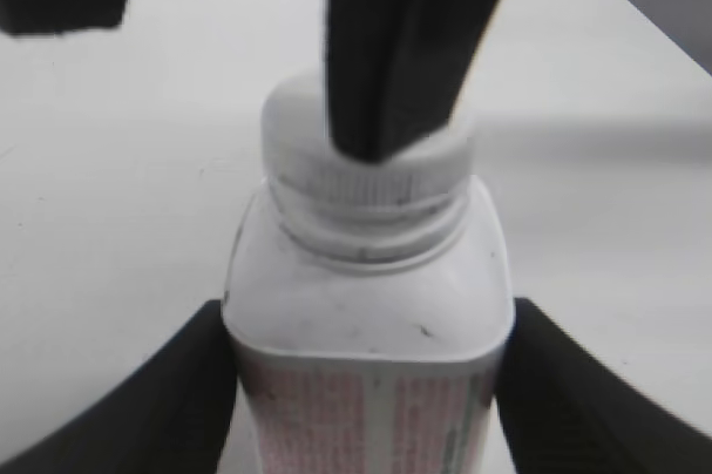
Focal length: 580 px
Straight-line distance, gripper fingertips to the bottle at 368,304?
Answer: 1.0 inches.
